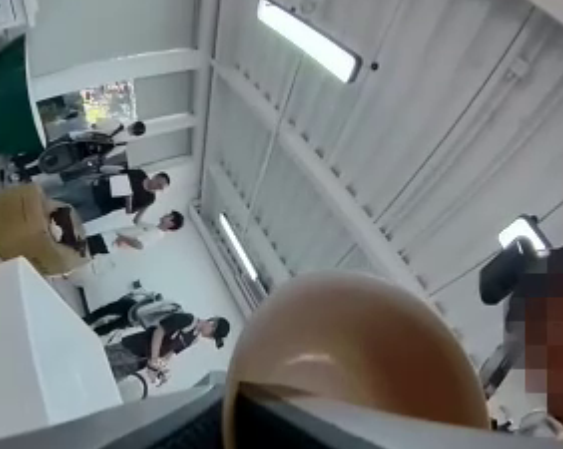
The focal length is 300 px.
### What's the straight distance from point (344,32) over to point (354,218), in metres? Answer in a sentence.
I get 1.48 m.

### Compute the depth of point (256,260) in camera coordinates. Give it in metres. Answer in a sentence.
It's 4.46 m away.

### I want to know how far point (2,282) is from point (232,102). Give it in metres. Answer in a sentence.
They're about 3.52 m apart.

### I want the one farther from the camera, point (354,218) or point (376,32). Answer in a sentence.
That's point (354,218).

### how far apart point (298,46) and point (256,260)
Give it in metres. Tell me briefly.
Just about 3.03 m.

### Taking point (2,282) as the closer one, how much farther is point (232,102), in metres? Tell me briefly.
Close to 2.97 m.

### Guess how far point (344,32) is from the lens. Give it in metres. Tell me briefly.
Somewhere near 2.13 m.

### Depth estimate for point (298,46), please. Give it in metres. Tell me briefly.
About 2.15 m.

